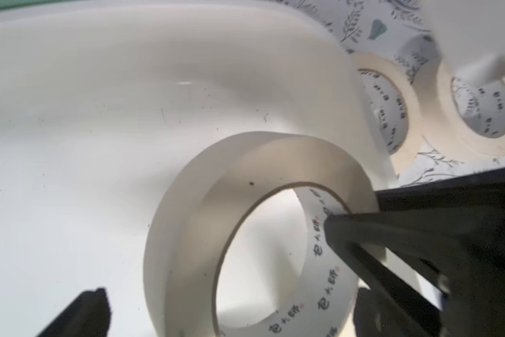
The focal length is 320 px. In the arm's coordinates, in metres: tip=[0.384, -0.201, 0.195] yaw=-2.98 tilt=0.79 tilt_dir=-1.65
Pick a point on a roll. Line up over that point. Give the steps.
Roll: pixel (394, 108)
Going straight down, the gripper lands at: (213, 292)
Offset right in the picture: about 0.211 m
Offset up in the picture: about 0.129 m
Picture right, in the arm's axes = (cos(yaw), sin(yaw)) = (cos(-2.98), sin(-2.98)) = (-0.987, -0.161)
Picture up, in the arm's axes = (-sin(yaw), cos(yaw)) = (0.161, -0.987)
Move = offset right * picture right + offset up * picture up = 0.211 * (-0.987, -0.161) + 0.129 * (0.161, -0.987) = (-0.187, -0.161) m
New position = tip + move = (0.384, -0.201) + (-0.187, -0.161) = (0.197, -0.362) m
Length of the move = sqrt((-0.187)^2 + (-0.161)^2) = 0.247 m
Lined up already (within 0.02 m)? 0.247 >= 0.02, so no
